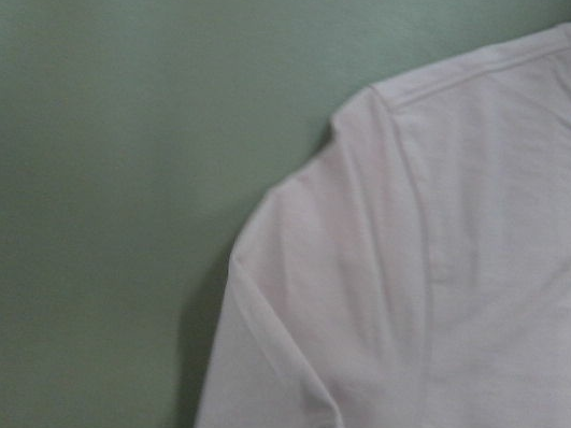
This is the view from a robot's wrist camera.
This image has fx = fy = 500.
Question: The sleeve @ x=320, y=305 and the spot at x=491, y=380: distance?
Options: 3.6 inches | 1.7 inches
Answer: 3.6 inches

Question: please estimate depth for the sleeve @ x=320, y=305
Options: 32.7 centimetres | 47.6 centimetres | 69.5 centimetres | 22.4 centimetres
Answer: 22.4 centimetres

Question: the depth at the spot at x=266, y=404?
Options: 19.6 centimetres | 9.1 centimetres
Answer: 19.6 centimetres

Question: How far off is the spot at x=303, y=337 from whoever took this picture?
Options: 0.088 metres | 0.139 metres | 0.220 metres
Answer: 0.220 metres

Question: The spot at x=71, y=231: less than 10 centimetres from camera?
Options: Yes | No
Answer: No

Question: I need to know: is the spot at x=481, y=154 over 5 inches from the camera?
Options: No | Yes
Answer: Yes

